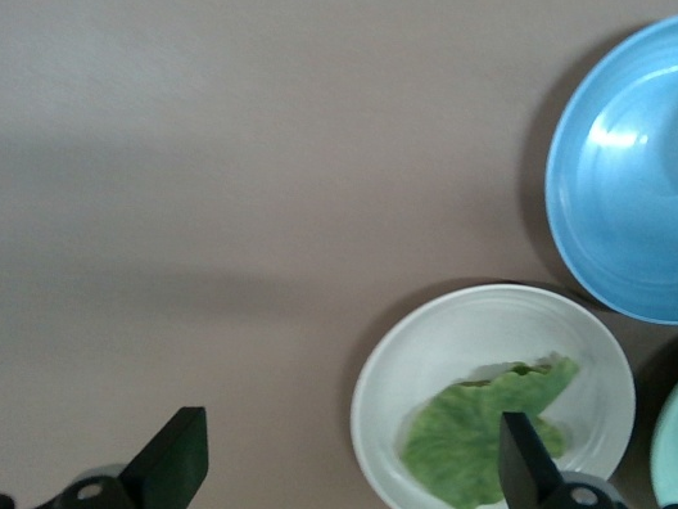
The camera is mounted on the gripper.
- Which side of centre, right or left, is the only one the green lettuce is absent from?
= left
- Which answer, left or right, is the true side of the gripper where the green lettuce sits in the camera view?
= right
